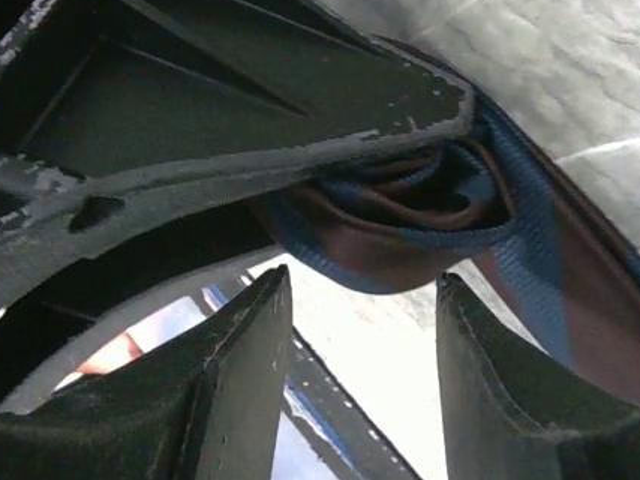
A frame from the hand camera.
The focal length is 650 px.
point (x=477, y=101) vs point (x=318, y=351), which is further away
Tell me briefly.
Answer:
The farther one is point (x=318, y=351).
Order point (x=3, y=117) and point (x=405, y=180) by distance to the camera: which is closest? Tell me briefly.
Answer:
Point (x=3, y=117).
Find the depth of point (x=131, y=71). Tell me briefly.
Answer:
About 128 mm from the camera.
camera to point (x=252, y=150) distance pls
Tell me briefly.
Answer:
125 mm from the camera.
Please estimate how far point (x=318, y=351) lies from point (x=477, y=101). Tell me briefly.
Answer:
Around 217 mm.
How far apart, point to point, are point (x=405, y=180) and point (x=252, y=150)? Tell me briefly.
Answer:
About 37 mm, straight-line.
